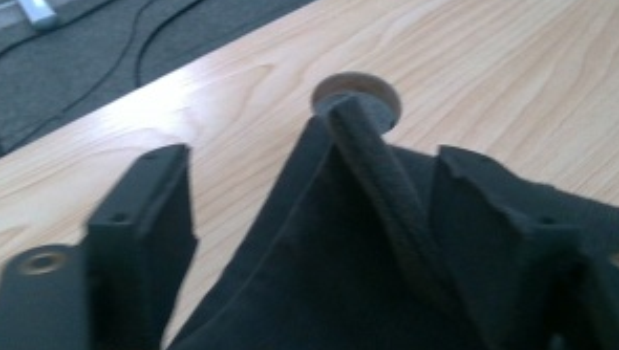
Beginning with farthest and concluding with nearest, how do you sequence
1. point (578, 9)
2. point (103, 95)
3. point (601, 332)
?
point (103, 95) > point (578, 9) > point (601, 332)

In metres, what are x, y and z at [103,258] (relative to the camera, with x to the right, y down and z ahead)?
(-0.034, 0.014, 0.073)

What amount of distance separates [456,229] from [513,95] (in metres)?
0.19

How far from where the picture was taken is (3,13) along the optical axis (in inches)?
48.65

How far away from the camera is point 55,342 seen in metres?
0.06

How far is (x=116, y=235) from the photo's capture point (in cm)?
7.3

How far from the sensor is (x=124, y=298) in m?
0.08

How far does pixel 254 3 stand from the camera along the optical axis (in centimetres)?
131.5

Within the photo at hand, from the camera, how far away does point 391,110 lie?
10.02 inches

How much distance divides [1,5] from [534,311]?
1.59m

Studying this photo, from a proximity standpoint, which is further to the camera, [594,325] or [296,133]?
[296,133]

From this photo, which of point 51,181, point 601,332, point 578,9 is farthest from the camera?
point 578,9

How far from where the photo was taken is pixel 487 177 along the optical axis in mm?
90

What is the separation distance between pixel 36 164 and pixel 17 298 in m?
0.19

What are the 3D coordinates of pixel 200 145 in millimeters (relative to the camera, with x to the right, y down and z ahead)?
(-56, -15, 231)

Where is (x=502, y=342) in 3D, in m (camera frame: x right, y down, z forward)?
(0.033, 0.029, 0.078)

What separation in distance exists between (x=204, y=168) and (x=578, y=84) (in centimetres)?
21.4

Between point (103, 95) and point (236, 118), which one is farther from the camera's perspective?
point (103, 95)

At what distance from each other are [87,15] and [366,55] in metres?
1.24

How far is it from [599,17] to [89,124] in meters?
0.32

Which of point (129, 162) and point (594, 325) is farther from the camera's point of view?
point (129, 162)

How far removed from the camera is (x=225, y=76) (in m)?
0.26

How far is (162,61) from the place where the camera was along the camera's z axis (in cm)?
115.8
